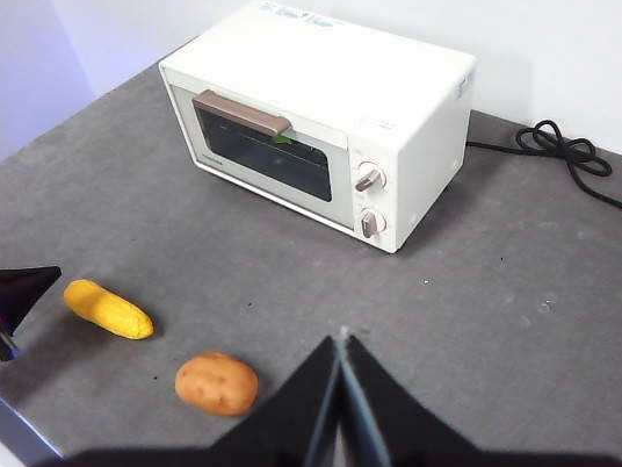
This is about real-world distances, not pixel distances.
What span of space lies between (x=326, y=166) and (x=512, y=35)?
375 millimetres

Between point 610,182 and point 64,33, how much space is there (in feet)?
4.705

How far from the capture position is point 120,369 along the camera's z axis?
0.630 metres

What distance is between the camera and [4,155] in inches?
61.32

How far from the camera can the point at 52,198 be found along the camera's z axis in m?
0.839

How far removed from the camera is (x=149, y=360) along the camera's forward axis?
0.635 m

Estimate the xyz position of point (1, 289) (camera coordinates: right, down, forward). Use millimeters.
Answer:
(-329, 61, 581)

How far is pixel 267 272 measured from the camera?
0.708 metres

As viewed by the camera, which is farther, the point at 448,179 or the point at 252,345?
the point at 448,179

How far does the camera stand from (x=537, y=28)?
74.3 centimetres

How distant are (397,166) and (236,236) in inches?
11.19

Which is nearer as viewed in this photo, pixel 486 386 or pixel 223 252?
pixel 486 386

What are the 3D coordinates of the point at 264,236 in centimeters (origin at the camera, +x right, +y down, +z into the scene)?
(-6.7, 0.4, 75.0)

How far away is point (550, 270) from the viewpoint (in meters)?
0.667

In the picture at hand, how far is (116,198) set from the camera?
83.0 cm

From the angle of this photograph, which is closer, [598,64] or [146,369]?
[146,369]
